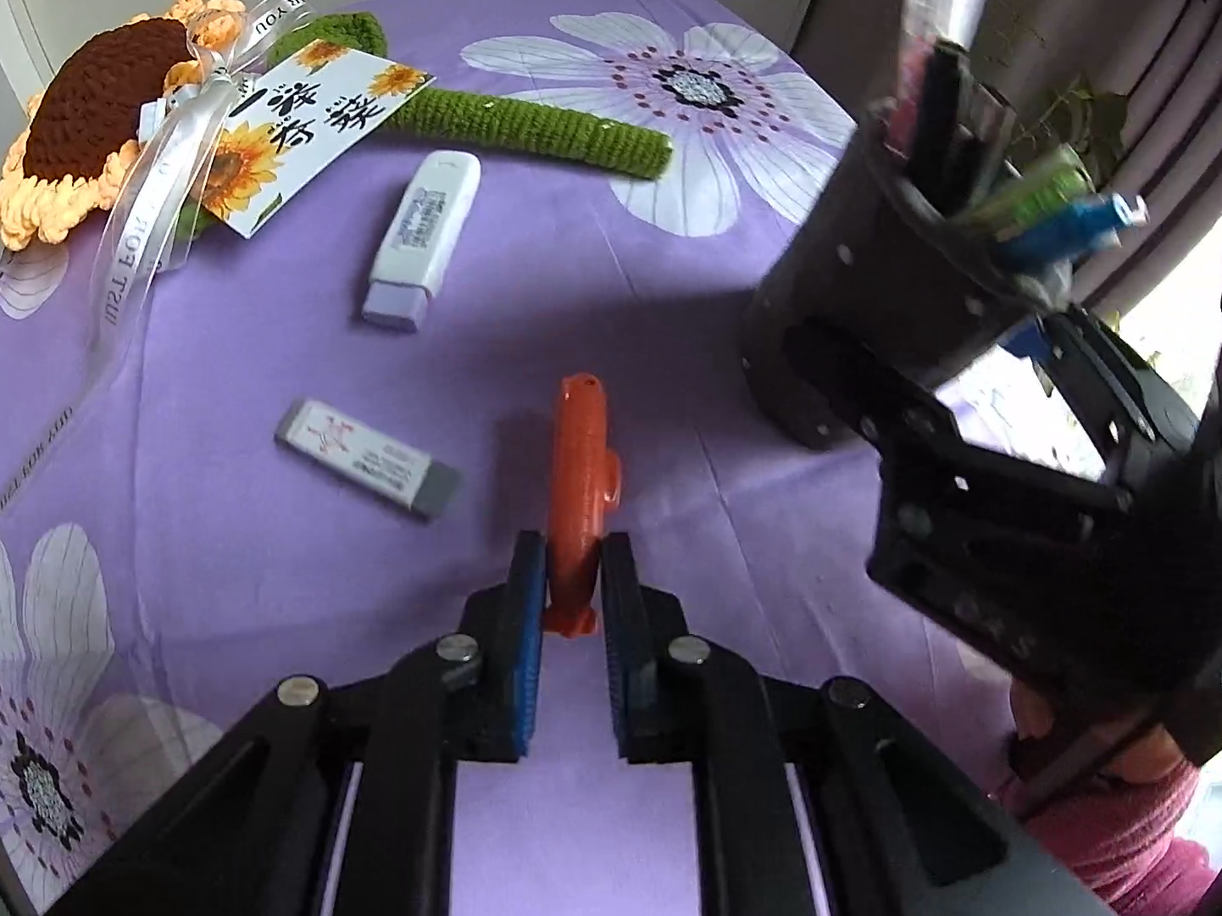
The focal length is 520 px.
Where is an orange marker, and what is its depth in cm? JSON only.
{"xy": [584, 490], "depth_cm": 12.6}
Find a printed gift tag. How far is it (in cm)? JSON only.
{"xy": [330, 96], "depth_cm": 17.8}
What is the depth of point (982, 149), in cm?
7.2
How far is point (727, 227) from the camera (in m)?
0.20
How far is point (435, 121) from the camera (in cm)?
19.1
